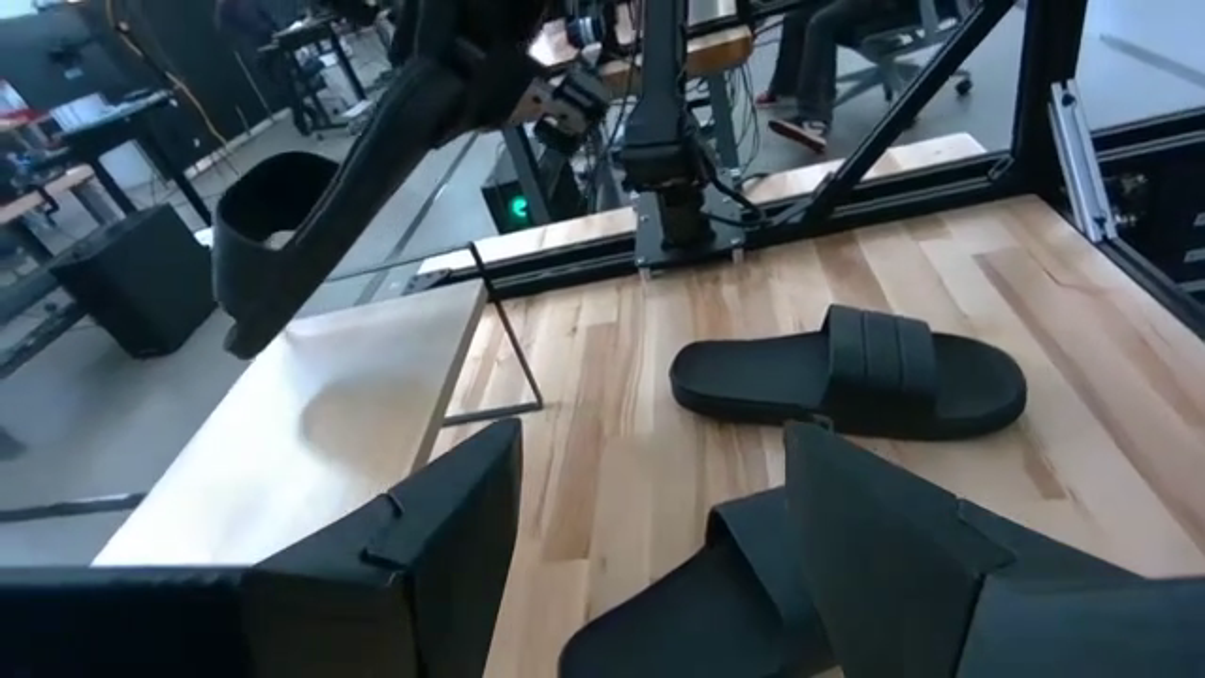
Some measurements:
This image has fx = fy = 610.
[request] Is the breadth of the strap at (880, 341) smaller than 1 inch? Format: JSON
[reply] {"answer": false}
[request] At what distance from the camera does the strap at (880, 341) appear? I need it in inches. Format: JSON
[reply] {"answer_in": 18.1}
